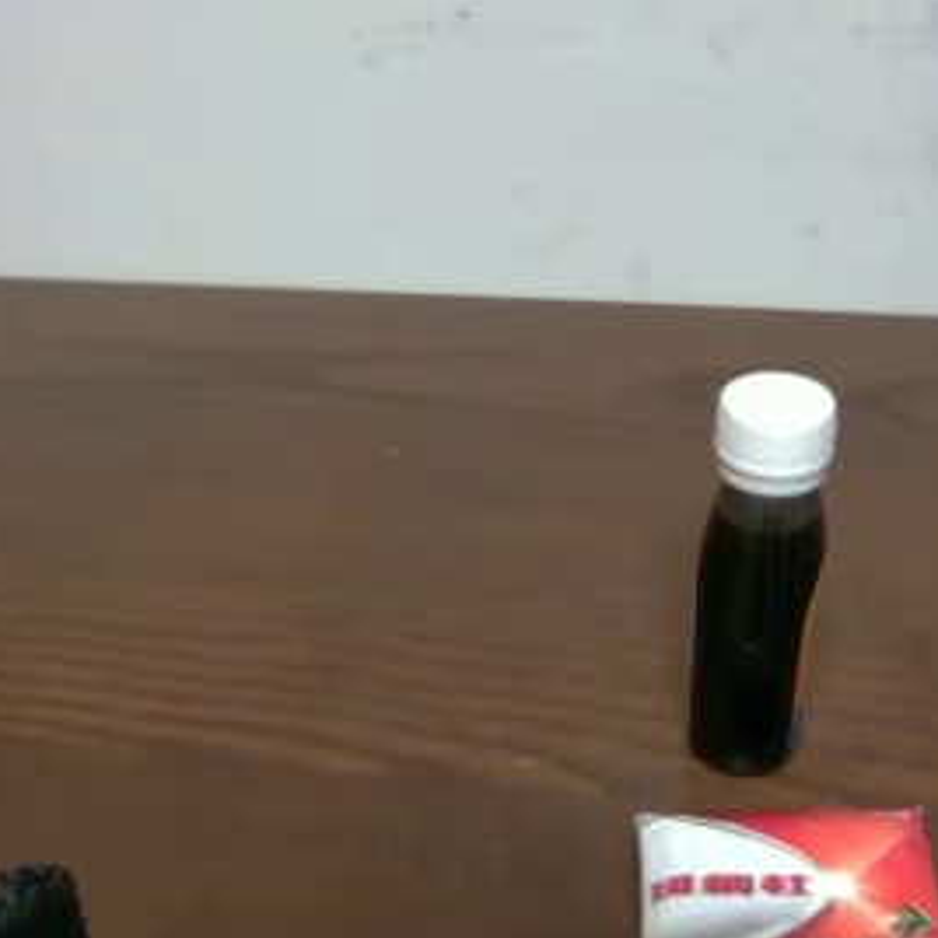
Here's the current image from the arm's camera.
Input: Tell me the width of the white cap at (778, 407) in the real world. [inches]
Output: Around 1.1 in
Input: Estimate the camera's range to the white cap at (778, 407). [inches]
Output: Around 11.1 in
